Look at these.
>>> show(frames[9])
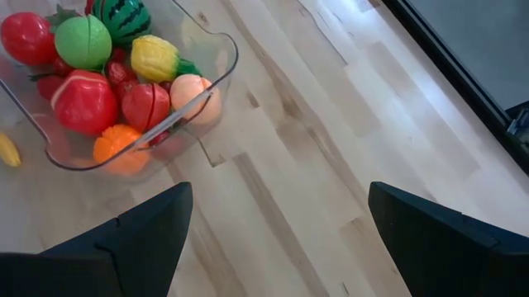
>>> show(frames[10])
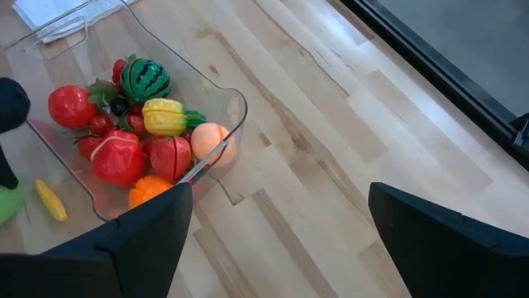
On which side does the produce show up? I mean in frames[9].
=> left
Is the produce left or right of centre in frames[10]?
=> left
